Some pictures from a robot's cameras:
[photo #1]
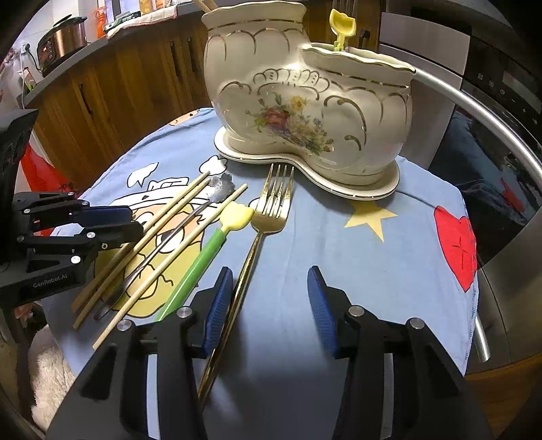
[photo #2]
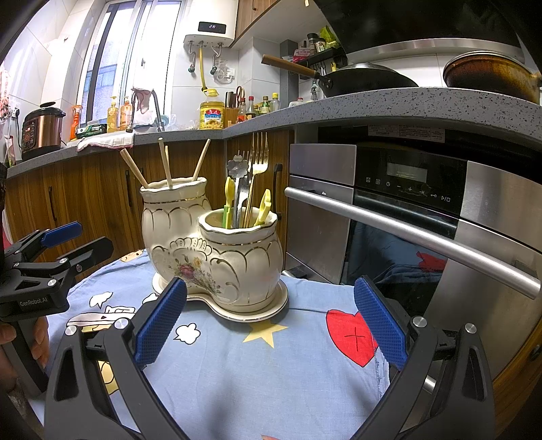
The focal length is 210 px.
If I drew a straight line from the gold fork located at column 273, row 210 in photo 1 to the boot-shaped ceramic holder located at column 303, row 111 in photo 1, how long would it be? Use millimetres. ~80 millimetres
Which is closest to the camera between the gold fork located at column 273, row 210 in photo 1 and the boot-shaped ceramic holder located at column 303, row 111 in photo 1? Closer: the boot-shaped ceramic holder
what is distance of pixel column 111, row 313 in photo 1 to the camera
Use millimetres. 114 millimetres or so.
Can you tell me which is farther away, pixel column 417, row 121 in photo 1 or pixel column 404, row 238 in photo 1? Probably pixel column 417, row 121 in photo 1.
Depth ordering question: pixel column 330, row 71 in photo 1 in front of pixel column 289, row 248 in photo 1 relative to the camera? yes
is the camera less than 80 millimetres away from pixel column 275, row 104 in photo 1 no
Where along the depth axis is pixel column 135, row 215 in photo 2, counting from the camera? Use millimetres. Maybe 742 millimetres.
